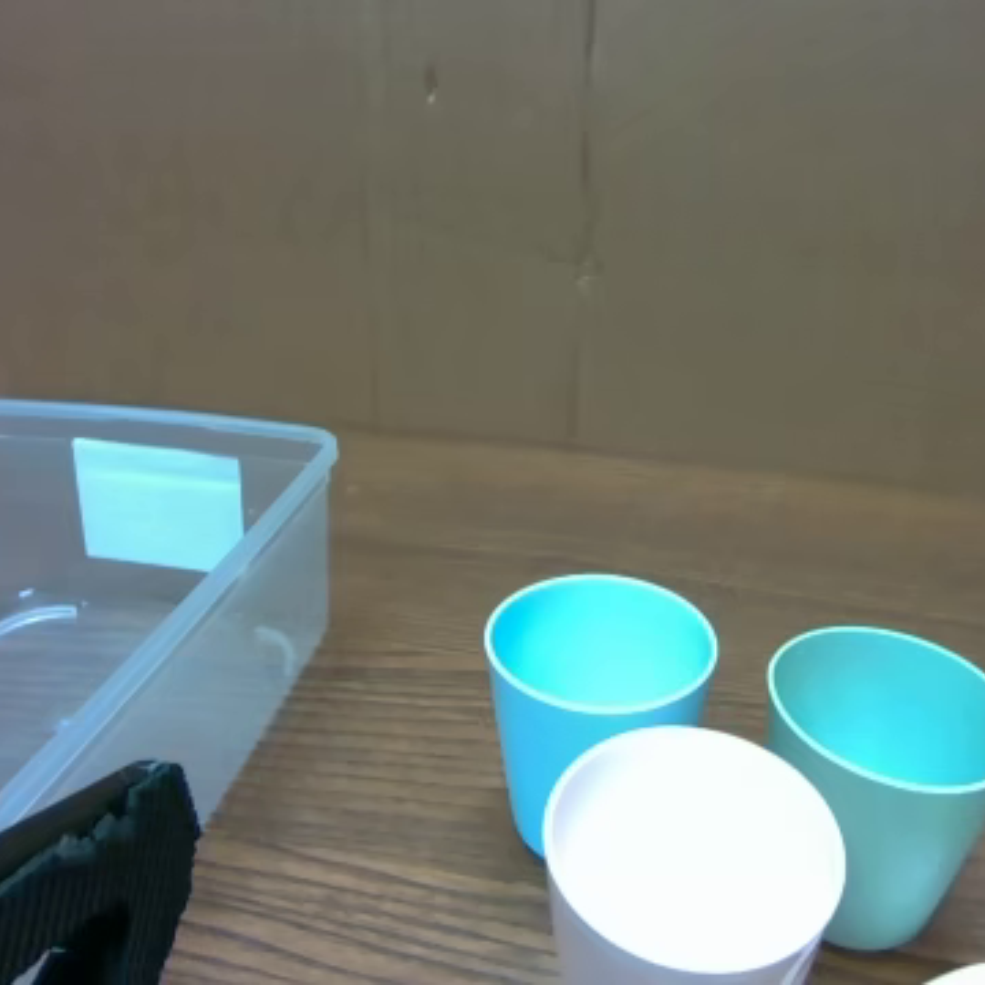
Question: If an object at the centre and the container near 36,578 were listed from right to left, would the container near 36,578 be listed before or after the centre object?
Answer: After.

Question: Swiping the teal cup near 893,720 toward the gripper: left or right, from the camera's view?
Answer: Left.

Question: Which way should the camera pan to push the container near 36,578 out of the frame as quickly as possible: left or right?
Answer: Right.

Question: To get the teal cup near 893,720 centred in the shot as soon as possible, should the camera turn right or left?
Answer: Right.

